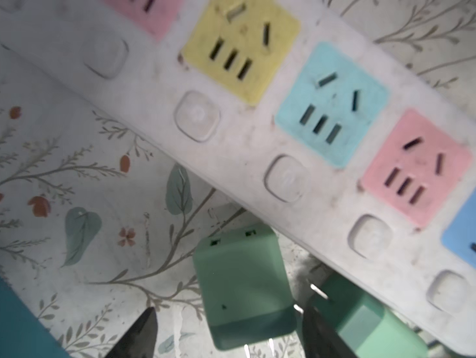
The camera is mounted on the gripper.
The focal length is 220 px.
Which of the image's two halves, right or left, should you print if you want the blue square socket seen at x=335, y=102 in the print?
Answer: Right.
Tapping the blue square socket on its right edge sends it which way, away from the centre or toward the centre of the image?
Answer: Toward the centre.
